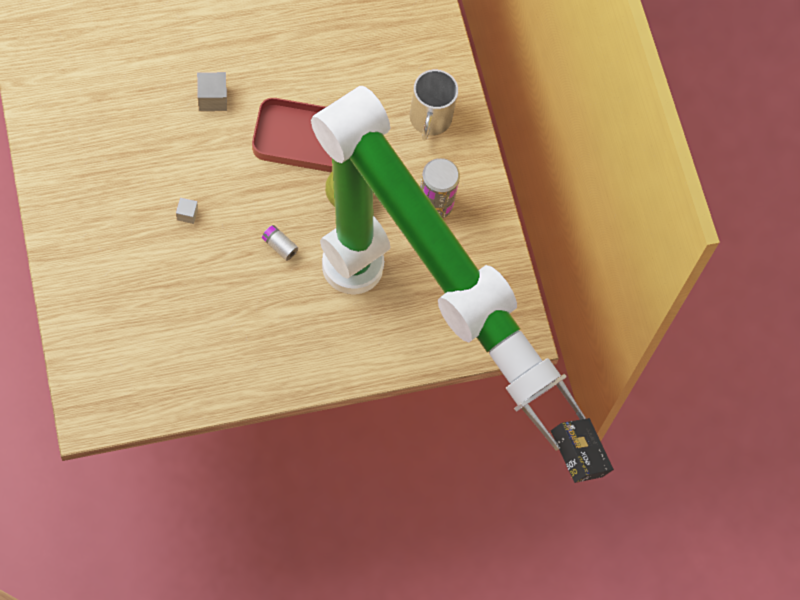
The z-distance from the camera to the mug at (433, 102) is 317 centimeters.
The z-distance from the camera to pixel (586, 524) is 351 centimeters.
The z-distance from the camera to the can at (441, 184) is 298 centimeters.
The z-distance from the camera to the tray at (289, 135) is 313 centimeters.
The z-distance from the camera to the cube at (212, 91) is 309 centimeters.
The z-distance from the camera to pixel (444, 107) is 306 centimeters.
Measured from the camera, pixel (21, 209) is 303 centimeters away.
